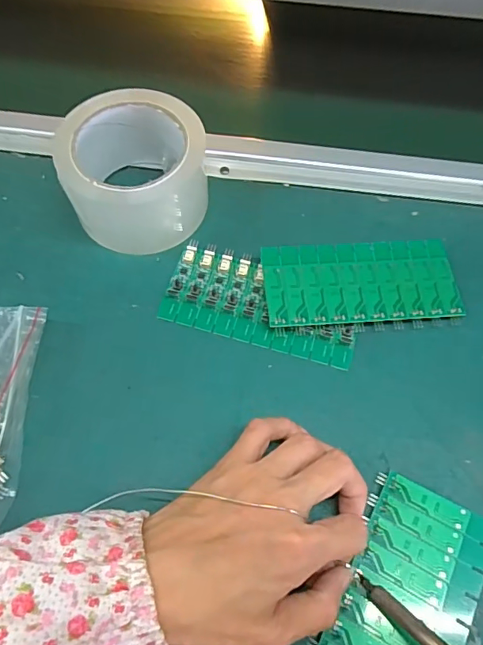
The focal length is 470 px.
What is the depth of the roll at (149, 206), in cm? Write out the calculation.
Opposite edges: (130, 89), (130, 254)
Physical span ~ 12.4 cm
Apparent span = 254 - 89 = 165 px
Distance = focal length * physical span / apparent span = 470 * 12.4 / 165 = 35.3 cm
